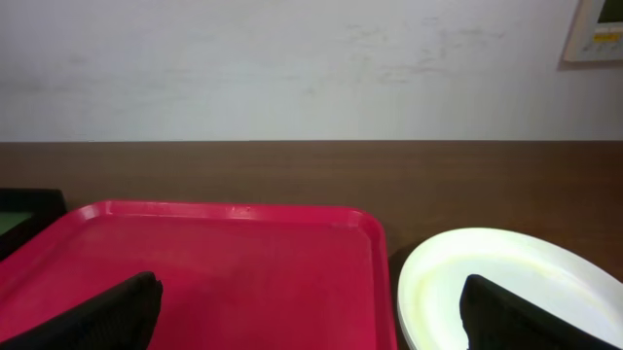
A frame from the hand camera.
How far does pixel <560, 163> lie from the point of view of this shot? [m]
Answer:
0.497 metres
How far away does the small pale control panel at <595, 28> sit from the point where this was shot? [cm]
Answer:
47.2 centimetres
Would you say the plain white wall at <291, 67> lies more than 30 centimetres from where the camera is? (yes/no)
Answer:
yes
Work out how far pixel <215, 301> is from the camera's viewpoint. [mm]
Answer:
298 millimetres
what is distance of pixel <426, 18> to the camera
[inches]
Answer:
19.7 inches
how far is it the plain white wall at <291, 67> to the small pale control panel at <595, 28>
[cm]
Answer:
47.3 centimetres
